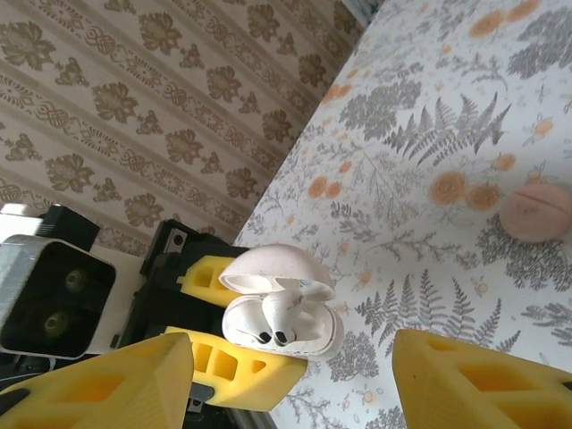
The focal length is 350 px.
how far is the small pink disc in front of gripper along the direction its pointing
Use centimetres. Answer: 17.5 cm
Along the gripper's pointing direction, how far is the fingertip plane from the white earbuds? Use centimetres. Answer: 3.3 cm
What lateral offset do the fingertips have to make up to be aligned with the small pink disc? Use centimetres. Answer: 19.4 cm right
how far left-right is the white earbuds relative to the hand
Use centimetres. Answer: 0.8 cm left
